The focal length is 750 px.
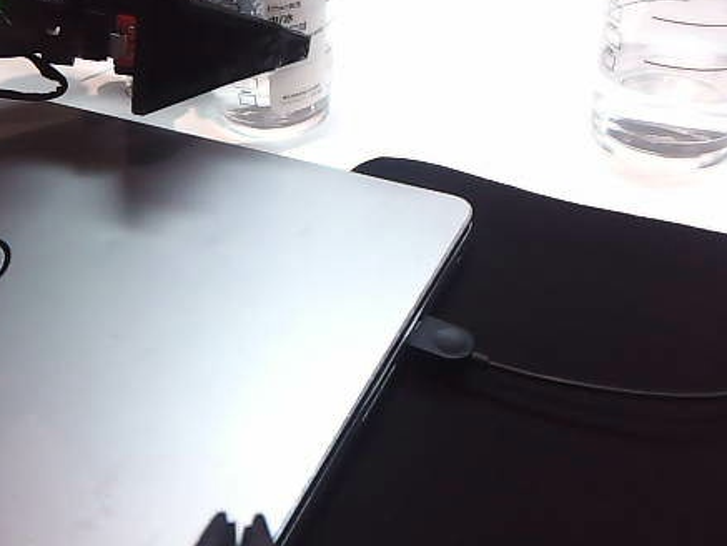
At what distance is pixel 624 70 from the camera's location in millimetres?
330

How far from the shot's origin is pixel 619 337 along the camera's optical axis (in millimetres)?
263

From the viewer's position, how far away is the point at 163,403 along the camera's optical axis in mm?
219

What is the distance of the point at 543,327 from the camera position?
266 millimetres

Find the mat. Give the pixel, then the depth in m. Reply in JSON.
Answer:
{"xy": [604, 471], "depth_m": 0.223}

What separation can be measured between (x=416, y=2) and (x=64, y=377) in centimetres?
37.0

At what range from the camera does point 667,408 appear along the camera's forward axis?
0.788 ft

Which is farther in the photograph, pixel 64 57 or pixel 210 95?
pixel 210 95

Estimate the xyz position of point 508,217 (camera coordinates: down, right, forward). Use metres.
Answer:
(-0.023, 0.059, 0.313)

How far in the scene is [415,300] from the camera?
25.1 centimetres

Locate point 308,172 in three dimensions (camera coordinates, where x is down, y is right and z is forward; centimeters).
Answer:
(-4.1, -2.2, 30.7)

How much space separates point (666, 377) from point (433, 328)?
7.5 cm

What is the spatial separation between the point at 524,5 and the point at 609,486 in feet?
1.18

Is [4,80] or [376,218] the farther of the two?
[4,80]

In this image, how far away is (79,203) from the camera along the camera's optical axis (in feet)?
0.97

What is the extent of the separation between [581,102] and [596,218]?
0.11 meters

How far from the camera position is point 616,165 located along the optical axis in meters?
0.35

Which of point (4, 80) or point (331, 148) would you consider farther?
point (4, 80)
